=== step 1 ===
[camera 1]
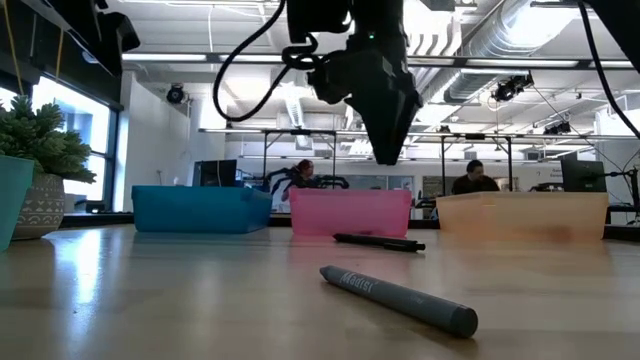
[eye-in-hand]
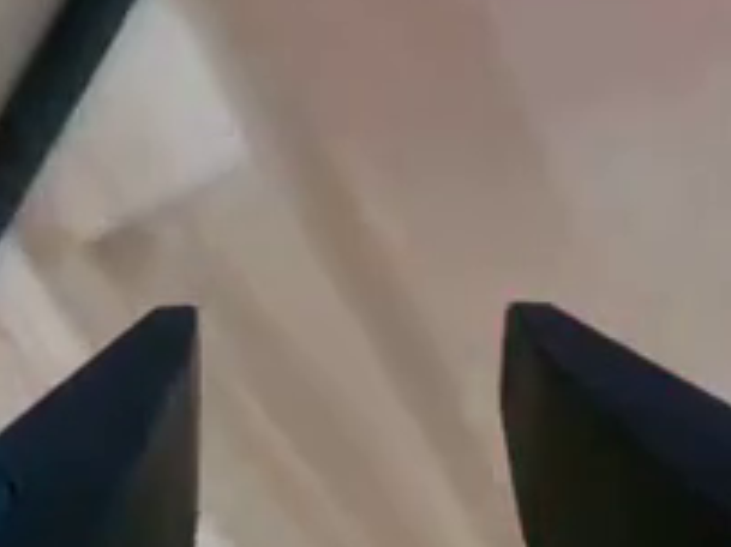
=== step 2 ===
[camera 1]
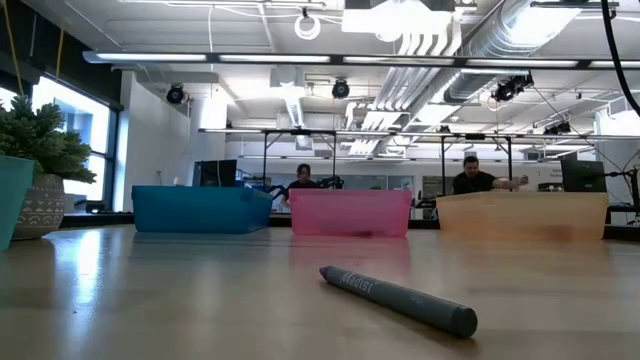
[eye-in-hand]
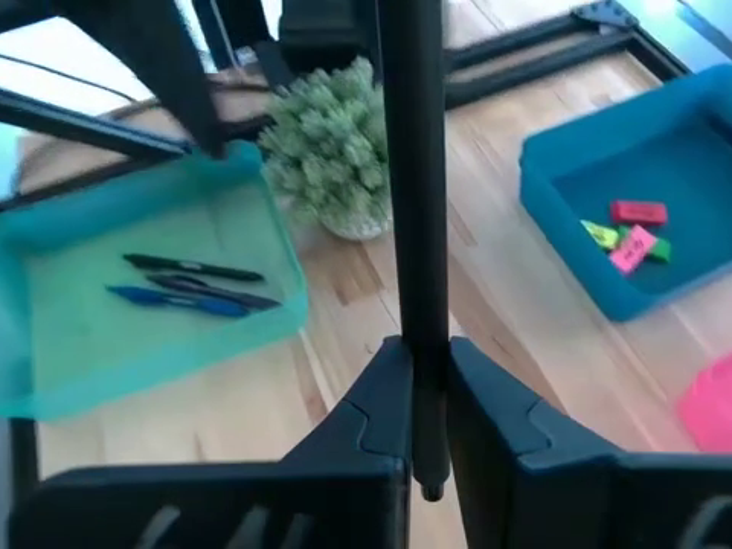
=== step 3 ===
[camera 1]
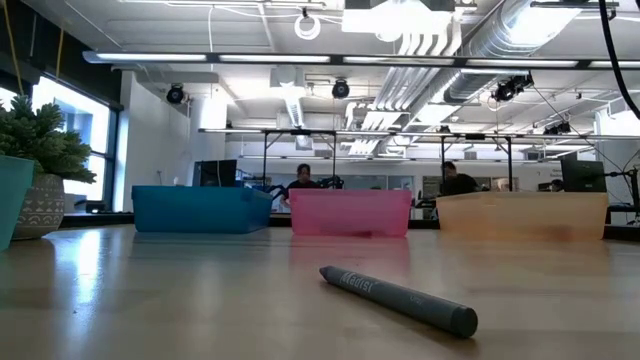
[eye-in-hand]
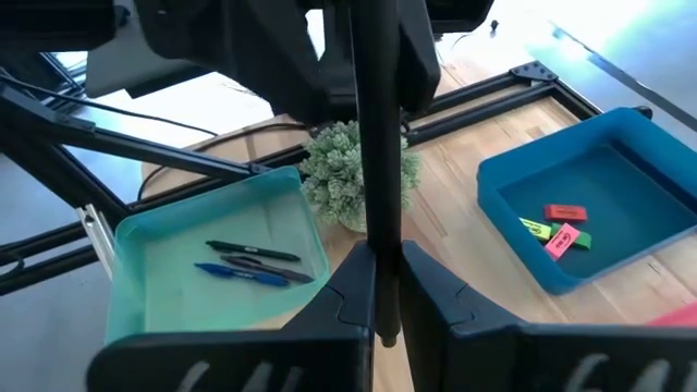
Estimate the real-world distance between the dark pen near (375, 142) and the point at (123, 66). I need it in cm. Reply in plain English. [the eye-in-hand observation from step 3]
I'd say 84.2 cm.
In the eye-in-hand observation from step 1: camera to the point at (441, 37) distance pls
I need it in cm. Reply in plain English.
Its depth is about 19.4 cm.
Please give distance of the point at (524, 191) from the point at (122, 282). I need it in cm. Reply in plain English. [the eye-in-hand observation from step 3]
Close to 55.7 cm.
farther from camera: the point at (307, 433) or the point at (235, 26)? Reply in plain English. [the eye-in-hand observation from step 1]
It would be the point at (307, 433).
